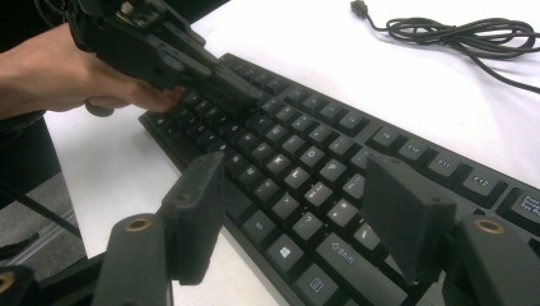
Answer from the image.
Operator: Which is more close to camera, pixel (45, 87) or pixel (438, 283)?
Robot: Pixel (438, 283).
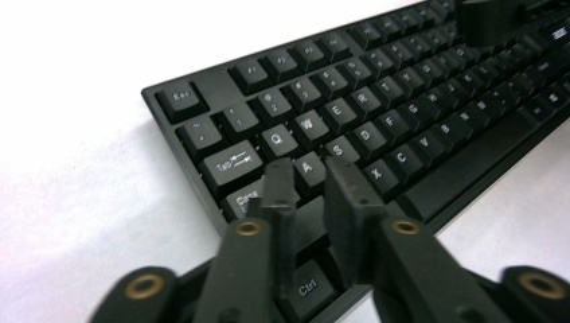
Operator: Which is more close to camera, pixel (300, 285) or pixel (426, 189)?
Robot: Pixel (300, 285).
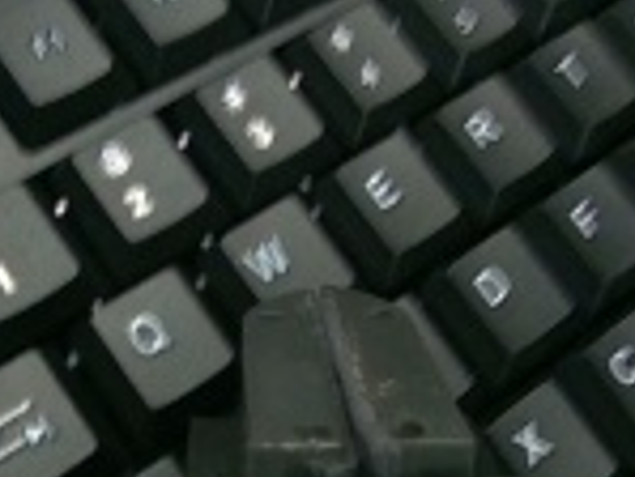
Operator: Which is more close to camera, pixel (611, 27) or pixel (172, 100)?
Robot: Pixel (172, 100).
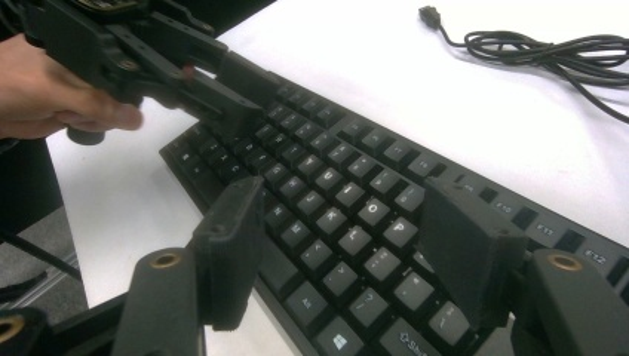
Operator: Which is more close to camera, pixel (252, 273) or pixel (338, 209)?
Robot: Pixel (252, 273).
